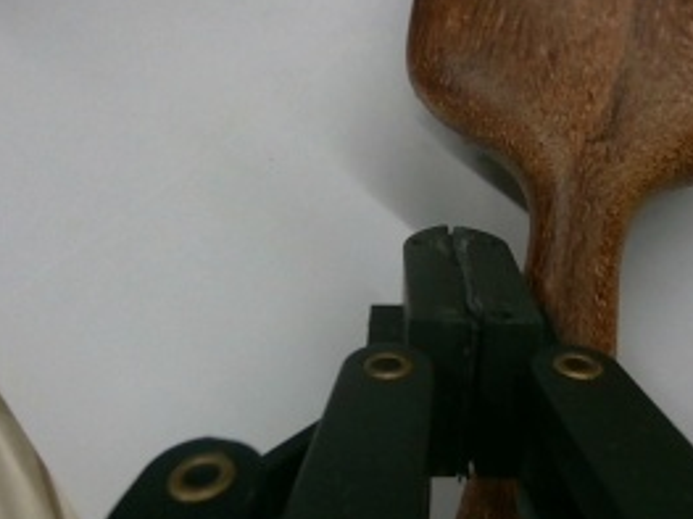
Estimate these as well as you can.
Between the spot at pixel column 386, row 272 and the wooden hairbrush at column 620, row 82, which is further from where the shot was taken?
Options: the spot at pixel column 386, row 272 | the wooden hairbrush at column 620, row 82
the spot at pixel column 386, row 272

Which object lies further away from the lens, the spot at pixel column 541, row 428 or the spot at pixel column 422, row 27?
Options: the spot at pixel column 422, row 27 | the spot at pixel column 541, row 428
the spot at pixel column 422, row 27

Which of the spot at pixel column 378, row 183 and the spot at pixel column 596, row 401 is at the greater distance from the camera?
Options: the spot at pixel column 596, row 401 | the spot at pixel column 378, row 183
the spot at pixel column 378, row 183

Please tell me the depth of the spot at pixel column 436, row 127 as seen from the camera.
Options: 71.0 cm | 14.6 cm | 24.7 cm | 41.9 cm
14.6 cm

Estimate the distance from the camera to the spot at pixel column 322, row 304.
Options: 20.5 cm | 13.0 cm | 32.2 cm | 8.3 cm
13.0 cm

